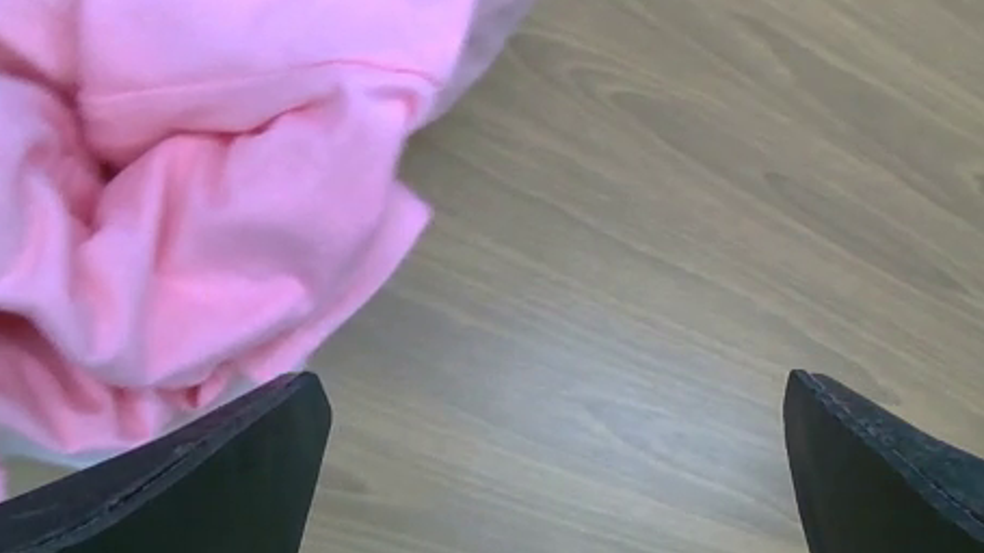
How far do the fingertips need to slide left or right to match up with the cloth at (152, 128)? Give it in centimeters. left by 11.1
